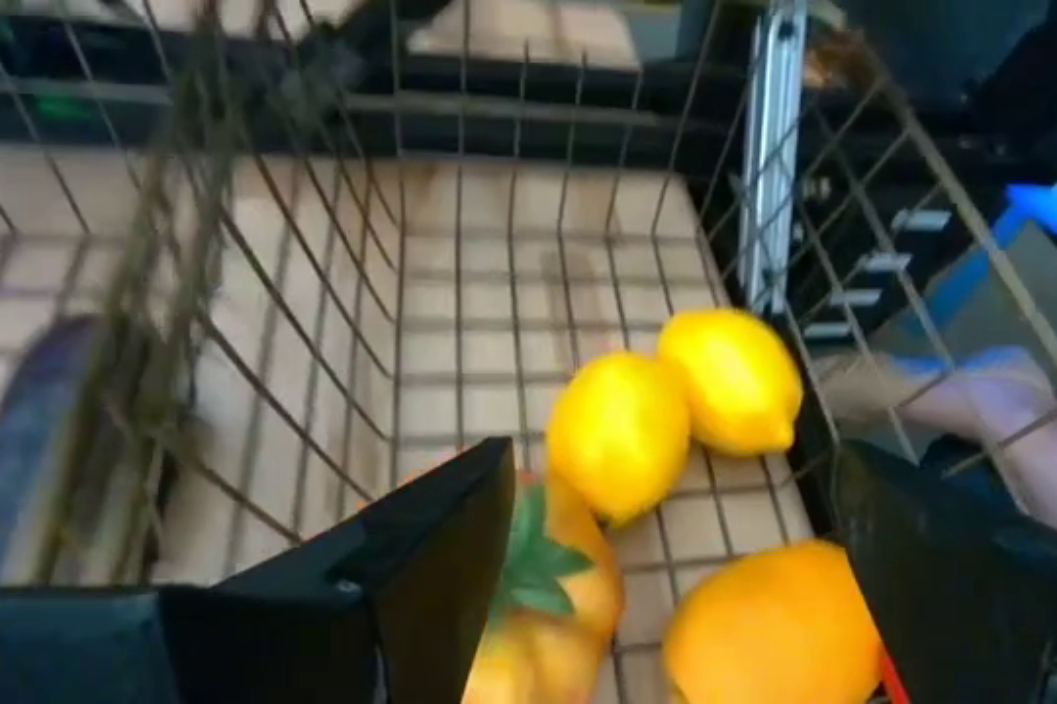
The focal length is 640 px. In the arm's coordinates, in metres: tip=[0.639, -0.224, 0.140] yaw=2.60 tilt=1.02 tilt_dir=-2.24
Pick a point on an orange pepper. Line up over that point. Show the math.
Orange pepper: at (547, 587)
Spot straight below the gripper: (597, 604)
Gap right in the image ≈ -0.015 m
Gap up in the image ≈ 0.002 m
Image right, in the arm's axes = (cos(yaw), sin(yaw)) = (cos(2.60), sin(2.60)) = (-0.857, 0.516)
Image up, in the arm's axes = (-sin(yaw), cos(yaw)) = (-0.516, -0.857)
Move = gap right · image right + gap up · image up = -0.015 · (-0.857, 0.516) + 0.002 · (-0.516, -0.857) = (0.012, -0.009) m
New position = tip + move = (0.639, -0.224) + (0.012, -0.009) = (0.651, -0.233) m
Length of the move = √(0.012² + (-0.009)²) = 0.015 m
Lined up before moving (within 0.02 m)? 0.015 < 0.02, so yes
